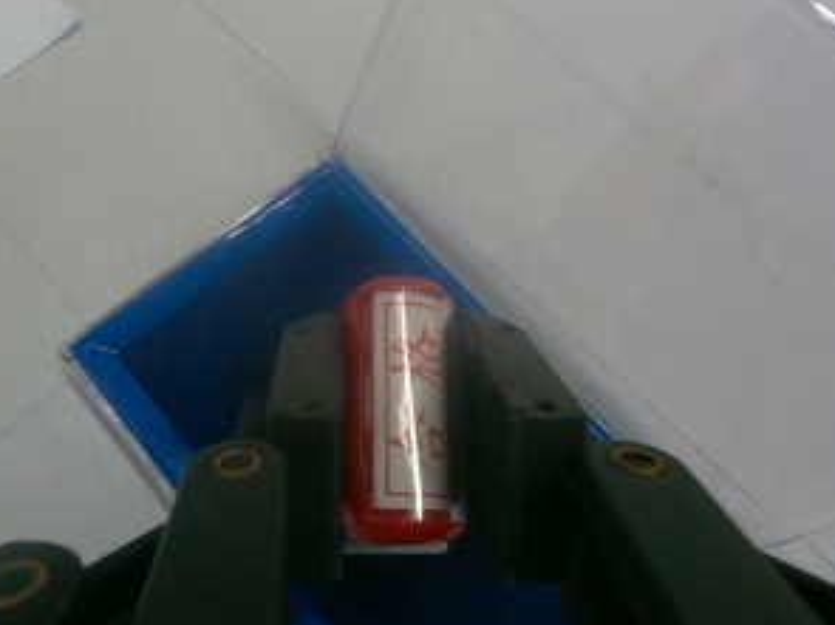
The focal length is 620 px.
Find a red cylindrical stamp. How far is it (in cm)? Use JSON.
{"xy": [400, 504], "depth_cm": 8.5}
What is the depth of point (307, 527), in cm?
7.6
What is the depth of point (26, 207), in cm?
17.3
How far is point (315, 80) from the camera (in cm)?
19.1
